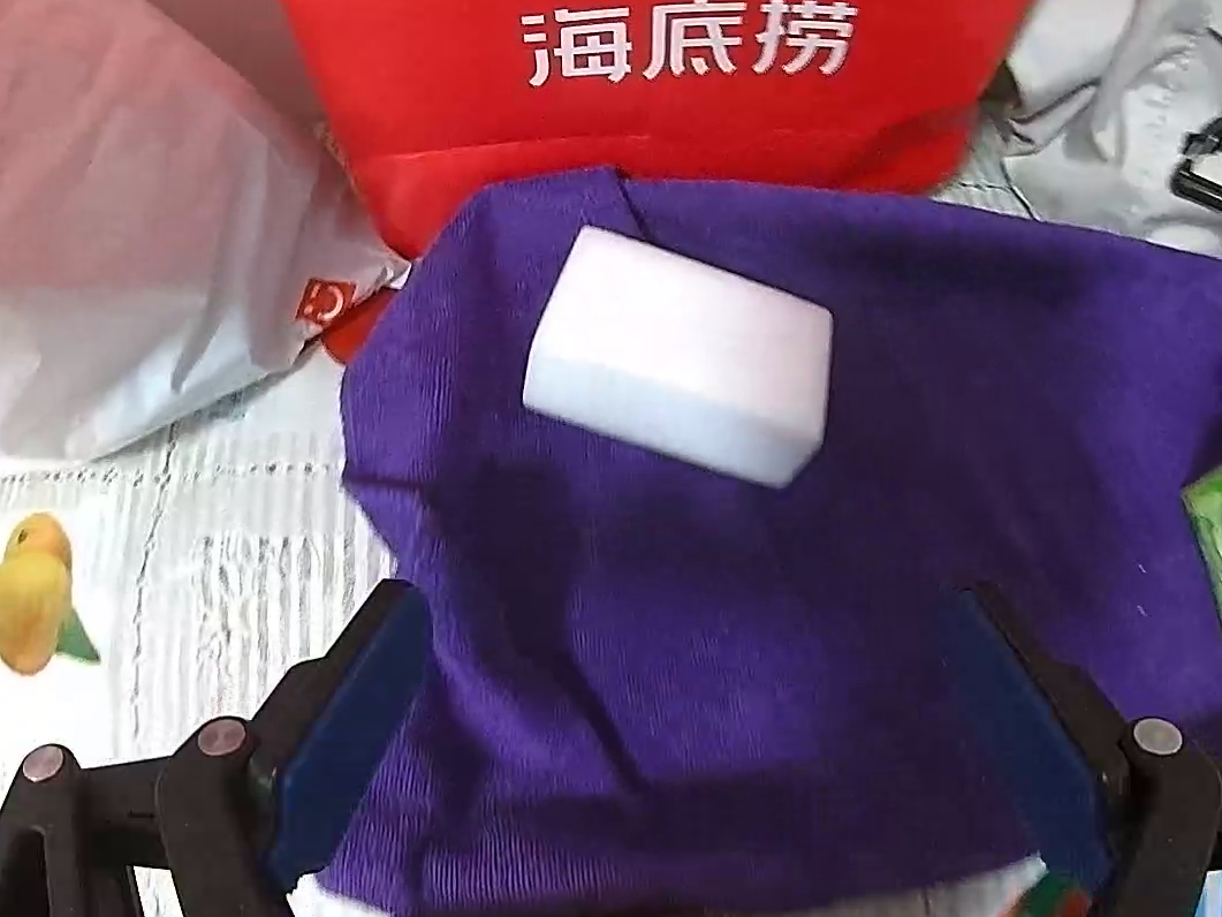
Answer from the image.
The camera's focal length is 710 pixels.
Is the white sponge block at (x=684, y=370) thinner than 100 mm in width?
A) No B) Yes
Answer: B
Which way does the purple towel at (x=759, y=612) have to go in the picture to reach the white sponge block at (x=684, y=370)? Up or down?
A) down B) up
Answer: B
